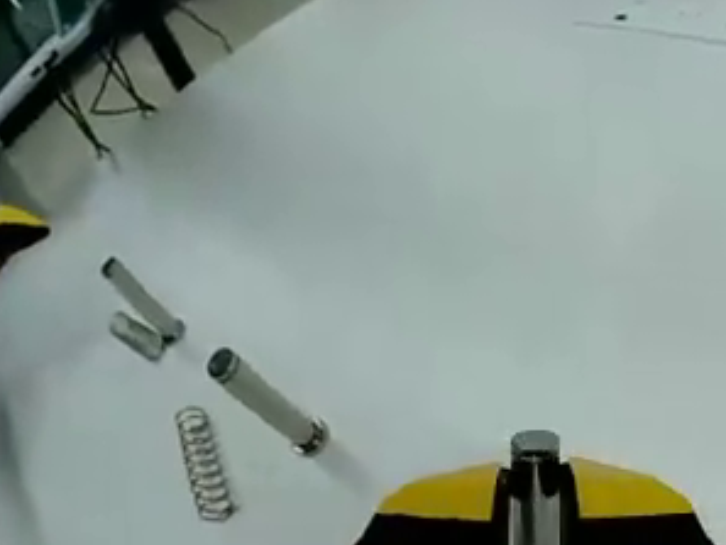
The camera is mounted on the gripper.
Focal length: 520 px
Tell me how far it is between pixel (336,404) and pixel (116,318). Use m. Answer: My estimate is 0.178 m.
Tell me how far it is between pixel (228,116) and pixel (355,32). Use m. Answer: My estimate is 0.156 m.
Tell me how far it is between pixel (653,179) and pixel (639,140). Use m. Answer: My estimate is 0.033 m.
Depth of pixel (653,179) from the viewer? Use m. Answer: 0.211 m from the camera.
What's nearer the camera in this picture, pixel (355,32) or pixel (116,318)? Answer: Looks like pixel (116,318).
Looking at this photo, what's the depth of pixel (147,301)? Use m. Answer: It's roughly 0.264 m from the lens.
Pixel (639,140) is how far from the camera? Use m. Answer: Somewhere near 0.231 m.
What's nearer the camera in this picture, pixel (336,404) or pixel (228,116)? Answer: Pixel (336,404), by the look of it.
